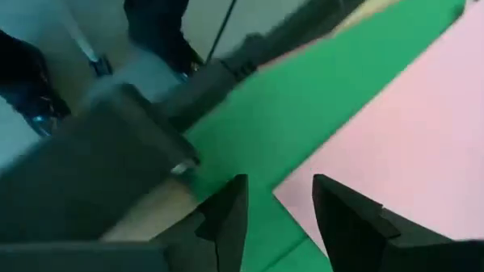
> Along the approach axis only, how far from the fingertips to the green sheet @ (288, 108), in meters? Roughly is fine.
Roughly 0.03 m ahead of the tips.
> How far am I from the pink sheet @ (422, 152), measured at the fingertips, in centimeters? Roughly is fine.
I estimate 9 cm.
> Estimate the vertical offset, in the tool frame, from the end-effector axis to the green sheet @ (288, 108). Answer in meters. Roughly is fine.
It's 0.03 m up.
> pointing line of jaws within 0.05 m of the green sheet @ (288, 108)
Yes
